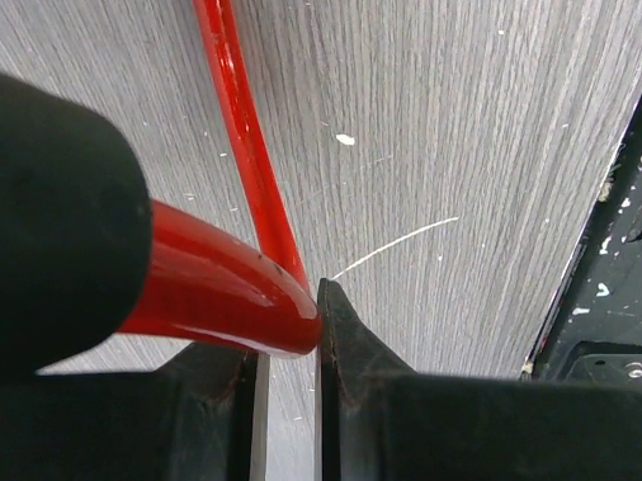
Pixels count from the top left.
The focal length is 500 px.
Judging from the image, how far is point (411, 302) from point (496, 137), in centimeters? ~12.2 cm.
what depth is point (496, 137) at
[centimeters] ~21.5 cm.
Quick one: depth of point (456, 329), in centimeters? ~32.3 cm.
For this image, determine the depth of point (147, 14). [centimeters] ~18.0 cm.
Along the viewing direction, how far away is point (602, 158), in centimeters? ~22.1 cm.
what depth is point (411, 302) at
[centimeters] ~30.4 cm.
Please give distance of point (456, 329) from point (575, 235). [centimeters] ~9.8 cm.
